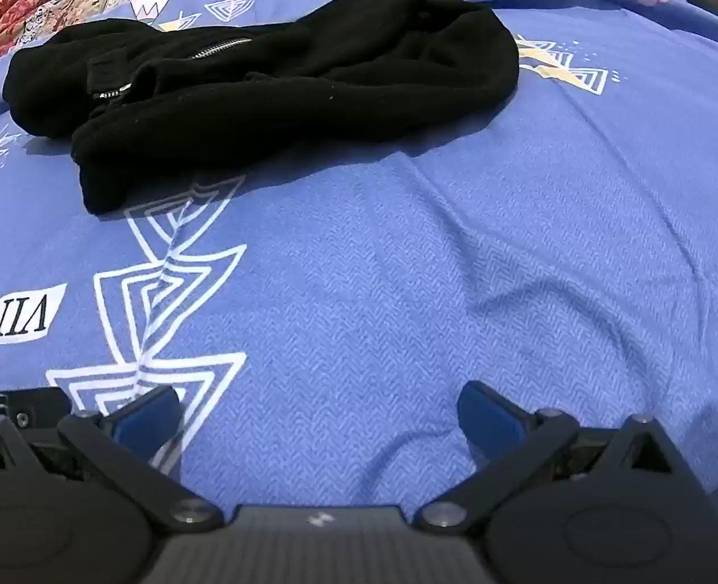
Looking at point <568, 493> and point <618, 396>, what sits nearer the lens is point <568, 493>.
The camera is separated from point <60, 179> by 0.275m.
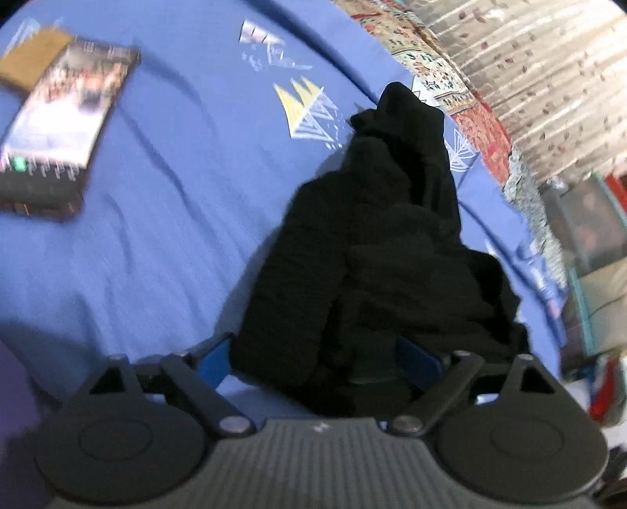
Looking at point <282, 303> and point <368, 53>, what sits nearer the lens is point <282, 303>.
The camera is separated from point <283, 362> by 0.137m.
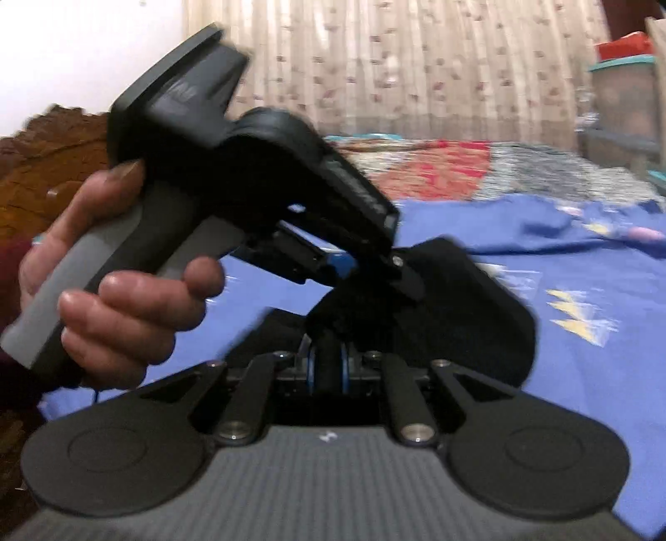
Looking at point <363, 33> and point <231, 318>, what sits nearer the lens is point <231, 318>.
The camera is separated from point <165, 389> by 0.070m.
